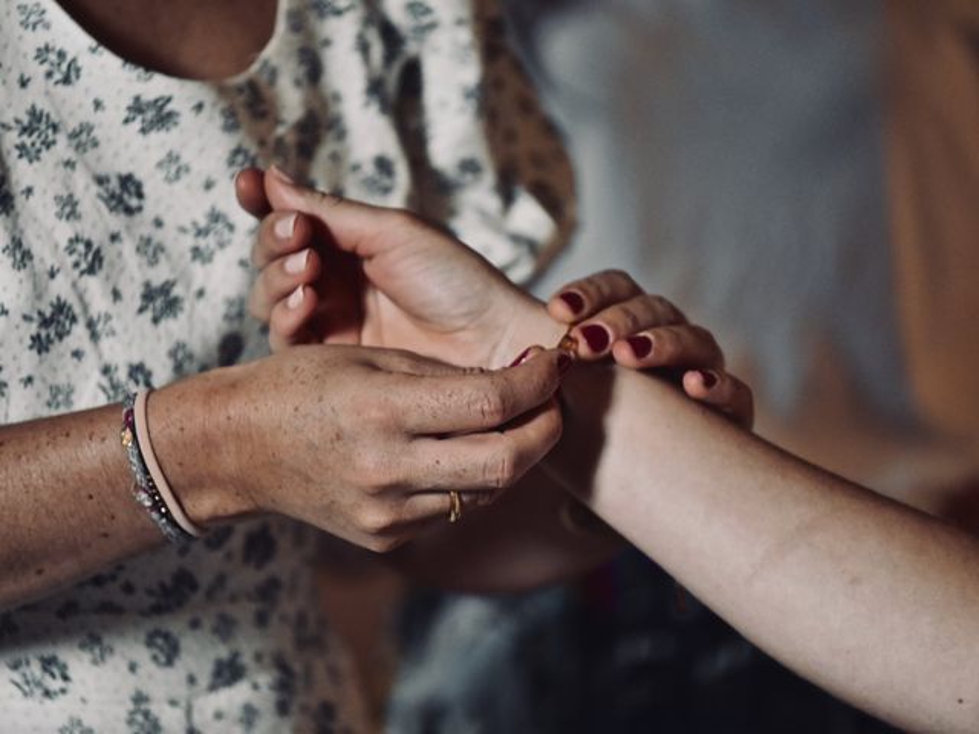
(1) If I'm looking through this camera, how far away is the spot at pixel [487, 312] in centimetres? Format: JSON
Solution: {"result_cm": 84.7}
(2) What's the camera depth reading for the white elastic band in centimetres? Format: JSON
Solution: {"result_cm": 73.9}
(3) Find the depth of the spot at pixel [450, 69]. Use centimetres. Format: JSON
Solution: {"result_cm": 92.6}
